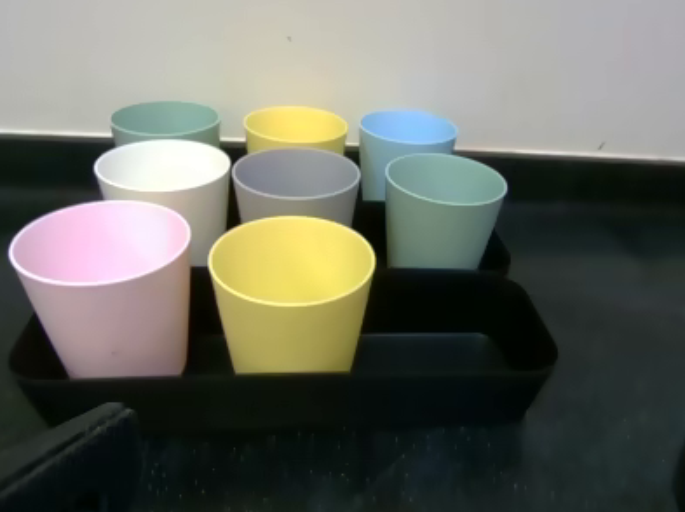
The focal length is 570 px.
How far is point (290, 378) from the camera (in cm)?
26.3
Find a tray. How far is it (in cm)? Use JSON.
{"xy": [426, 377], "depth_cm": 27.4}
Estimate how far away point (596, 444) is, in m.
0.30
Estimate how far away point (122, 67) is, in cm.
46.5
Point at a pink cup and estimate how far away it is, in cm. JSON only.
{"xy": [105, 288], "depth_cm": 23.3}
